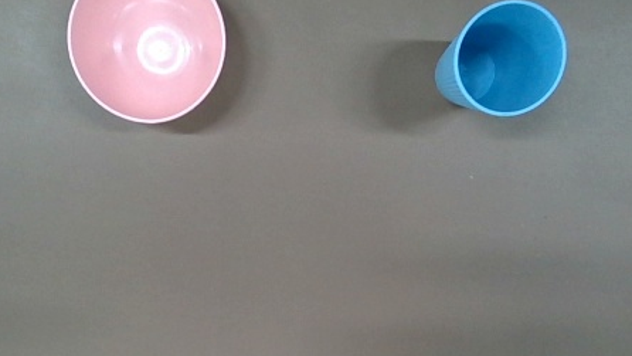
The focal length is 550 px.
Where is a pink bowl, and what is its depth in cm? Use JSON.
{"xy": [146, 23], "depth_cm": 49.5}
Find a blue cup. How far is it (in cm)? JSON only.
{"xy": [503, 65], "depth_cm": 48.3}
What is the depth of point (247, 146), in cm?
52.8
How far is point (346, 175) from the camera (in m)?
0.530
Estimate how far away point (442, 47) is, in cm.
50.3
